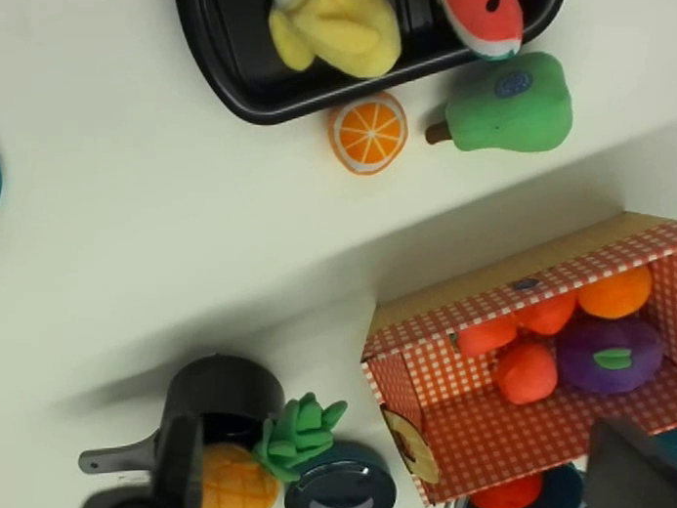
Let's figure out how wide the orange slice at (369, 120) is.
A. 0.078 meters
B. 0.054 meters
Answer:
B
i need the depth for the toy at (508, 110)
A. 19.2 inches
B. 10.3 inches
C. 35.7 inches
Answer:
A
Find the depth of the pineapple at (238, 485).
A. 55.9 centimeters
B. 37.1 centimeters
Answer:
A
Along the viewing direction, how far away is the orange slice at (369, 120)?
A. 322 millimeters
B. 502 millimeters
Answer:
B
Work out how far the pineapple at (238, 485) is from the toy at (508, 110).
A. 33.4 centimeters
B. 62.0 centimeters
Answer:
A
